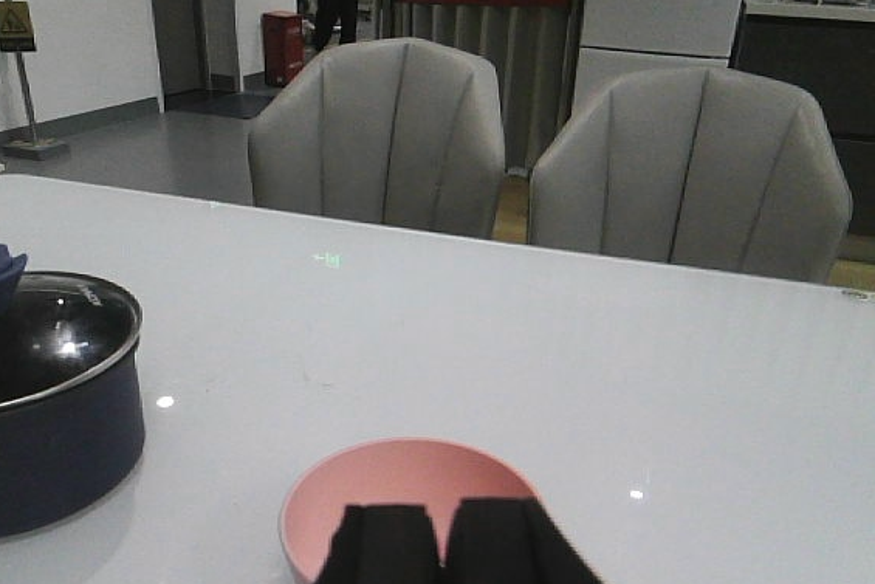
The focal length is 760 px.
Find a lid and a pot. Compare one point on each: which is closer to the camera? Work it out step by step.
Lid: at (68, 326), depth ≈ 46.3 cm
Pot: at (37, 411), depth ≈ 40.9 cm
Depths: 40.9 < 46.3
Answer: pot
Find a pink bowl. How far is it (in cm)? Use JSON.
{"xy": [431, 473], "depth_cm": 44.0}
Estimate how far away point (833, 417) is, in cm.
59.2
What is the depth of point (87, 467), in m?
0.45
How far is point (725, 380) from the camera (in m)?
0.64
